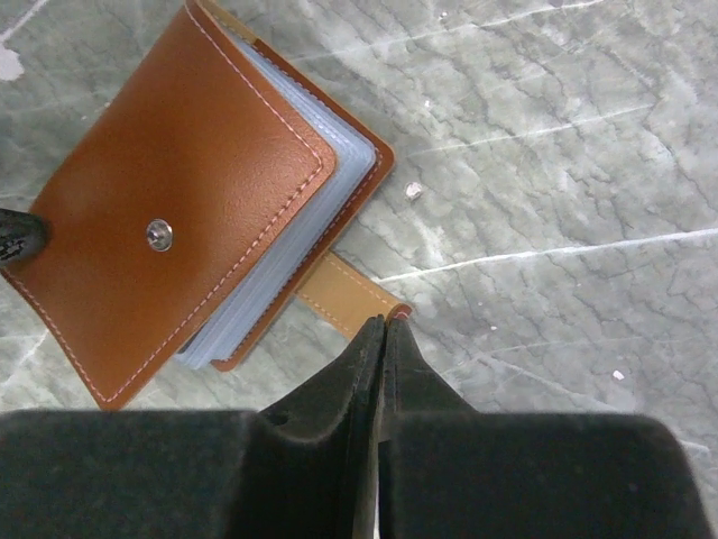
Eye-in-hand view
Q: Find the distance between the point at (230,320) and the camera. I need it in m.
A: About 0.158 meters from the camera.
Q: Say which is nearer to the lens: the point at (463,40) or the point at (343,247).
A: The point at (463,40) sits closer.
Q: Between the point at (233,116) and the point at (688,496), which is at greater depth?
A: The point at (233,116) is farther.
